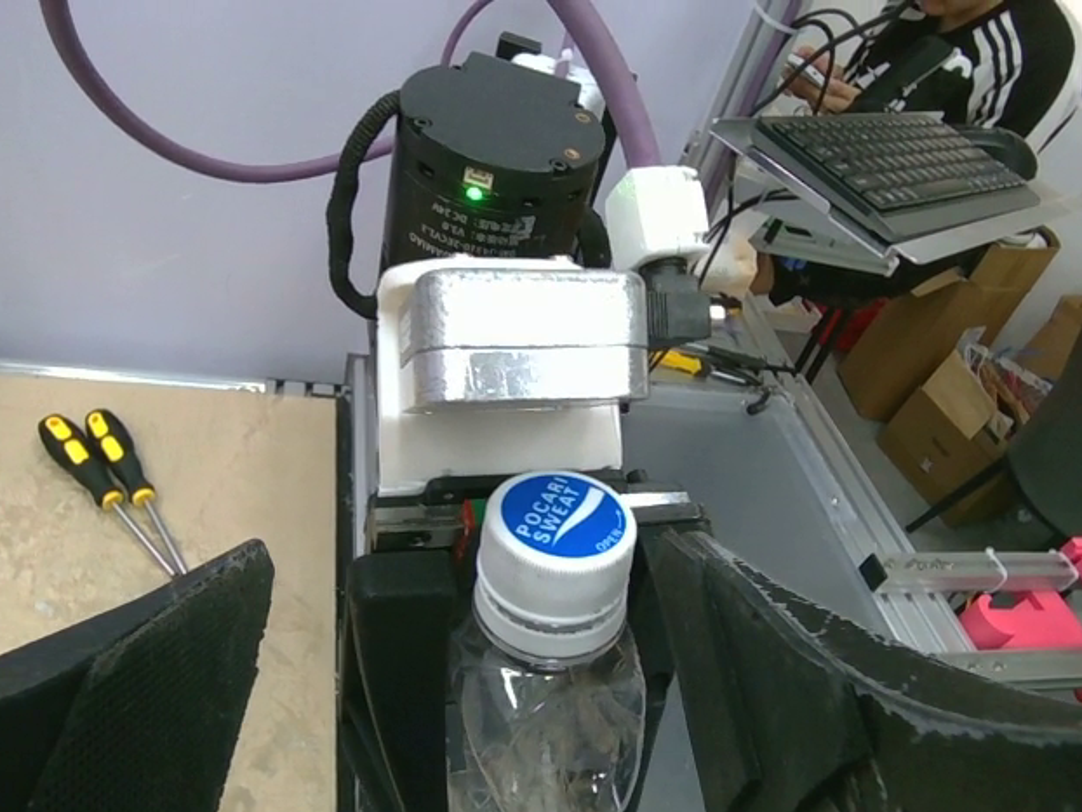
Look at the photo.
**Question:** With an aperture of 60 millimeters, is the gripper too narrow for the white cap at (559, 531)? (yes/no)
**Answer:** no

**Question:** For reaching the white cap at (559, 531), does the bottle go up or down in the picture?
**Answer:** up

